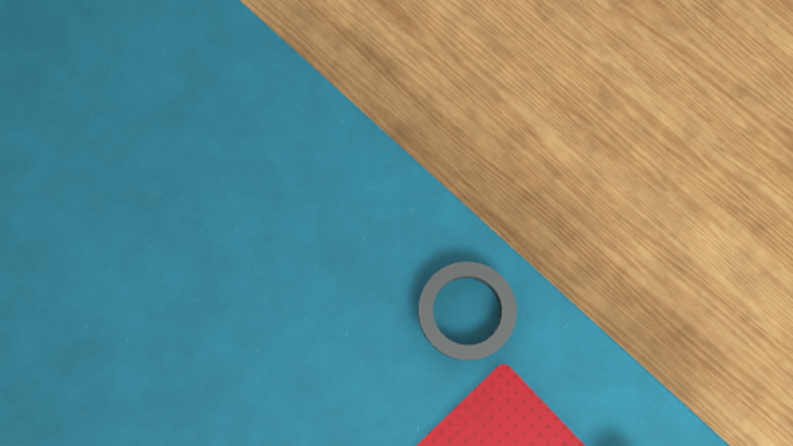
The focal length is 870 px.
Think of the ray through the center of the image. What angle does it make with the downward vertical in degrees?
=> 10
